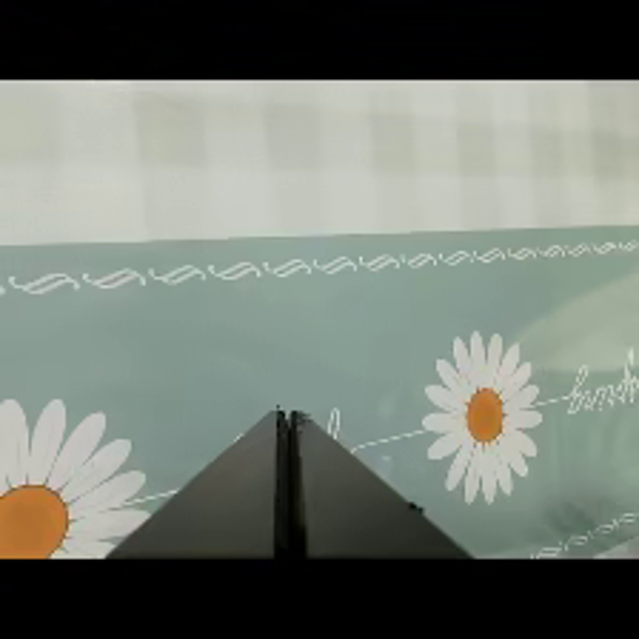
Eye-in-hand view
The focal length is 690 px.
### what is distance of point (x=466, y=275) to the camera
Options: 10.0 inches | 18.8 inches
18.8 inches

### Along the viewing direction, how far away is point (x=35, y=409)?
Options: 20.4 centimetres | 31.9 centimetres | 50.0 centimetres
31.9 centimetres

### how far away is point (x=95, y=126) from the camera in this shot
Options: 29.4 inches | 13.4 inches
13.4 inches

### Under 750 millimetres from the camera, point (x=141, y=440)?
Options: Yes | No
Yes

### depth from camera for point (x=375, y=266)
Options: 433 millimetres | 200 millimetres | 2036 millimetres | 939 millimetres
433 millimetres

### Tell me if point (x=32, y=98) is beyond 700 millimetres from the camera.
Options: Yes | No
No

